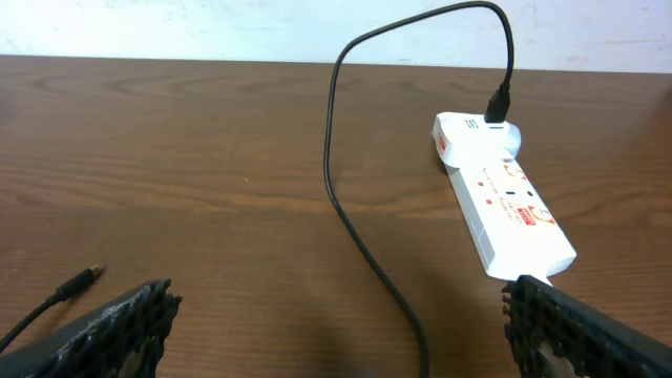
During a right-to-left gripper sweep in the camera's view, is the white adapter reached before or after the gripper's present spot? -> before
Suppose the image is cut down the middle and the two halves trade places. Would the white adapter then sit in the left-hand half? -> yes
